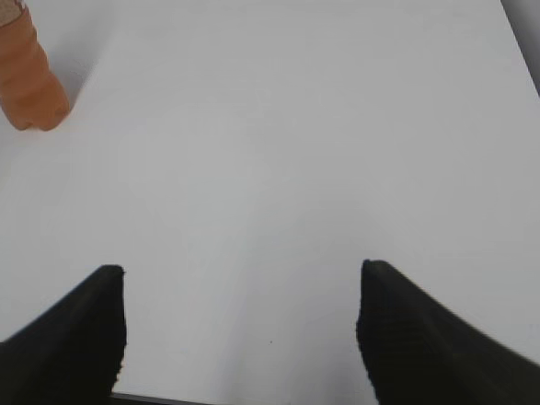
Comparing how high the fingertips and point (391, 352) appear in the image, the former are higher.
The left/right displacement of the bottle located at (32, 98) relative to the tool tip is 19.4 centimeters left.
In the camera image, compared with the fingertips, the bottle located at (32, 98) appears higher.
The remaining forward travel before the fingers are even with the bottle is 34.0 centimeters.
